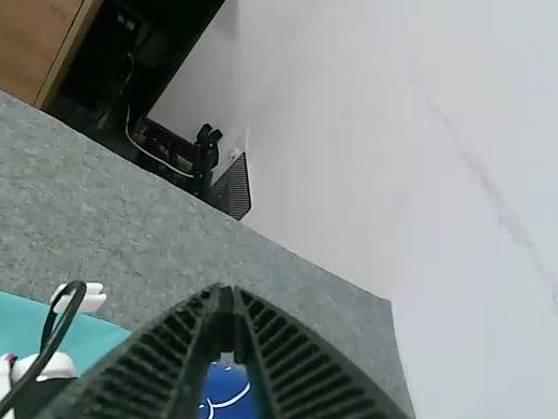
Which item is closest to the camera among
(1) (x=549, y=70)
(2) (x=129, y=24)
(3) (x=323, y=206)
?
(1) (x=549, y=70)

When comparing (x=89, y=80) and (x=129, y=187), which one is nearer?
(x=129, y=187)

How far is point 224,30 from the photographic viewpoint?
1.783 m

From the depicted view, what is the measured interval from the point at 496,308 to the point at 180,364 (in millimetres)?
655

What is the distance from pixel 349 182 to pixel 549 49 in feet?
1.490

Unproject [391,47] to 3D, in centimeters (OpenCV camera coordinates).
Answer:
(25.8, -37.2, 114.3)

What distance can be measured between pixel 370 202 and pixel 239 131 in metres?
0.953

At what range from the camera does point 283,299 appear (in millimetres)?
622

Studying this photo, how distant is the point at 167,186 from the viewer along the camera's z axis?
617 mm

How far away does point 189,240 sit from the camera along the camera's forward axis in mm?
579

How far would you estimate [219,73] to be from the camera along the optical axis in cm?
184.5

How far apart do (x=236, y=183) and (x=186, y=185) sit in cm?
23.4

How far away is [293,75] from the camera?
1.586m

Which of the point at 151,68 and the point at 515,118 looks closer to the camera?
the point at 515,118

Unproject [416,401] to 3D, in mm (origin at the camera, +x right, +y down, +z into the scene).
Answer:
(197, 275, 704)

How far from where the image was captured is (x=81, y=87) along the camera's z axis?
1756mm

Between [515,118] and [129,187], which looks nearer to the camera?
[129,187]

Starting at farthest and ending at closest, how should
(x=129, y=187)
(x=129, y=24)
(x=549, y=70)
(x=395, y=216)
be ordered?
(x=129, y=24) → (x=395, y=216) → (x=549, y=70) → (x=129, y=187)

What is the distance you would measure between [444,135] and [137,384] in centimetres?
86.7

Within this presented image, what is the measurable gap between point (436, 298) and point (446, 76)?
430 millimetres

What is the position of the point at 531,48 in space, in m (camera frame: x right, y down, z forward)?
(0.396, -0.252, 0.786)

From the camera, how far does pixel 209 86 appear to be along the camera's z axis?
187.0 centimetres

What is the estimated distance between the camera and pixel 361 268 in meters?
0.937
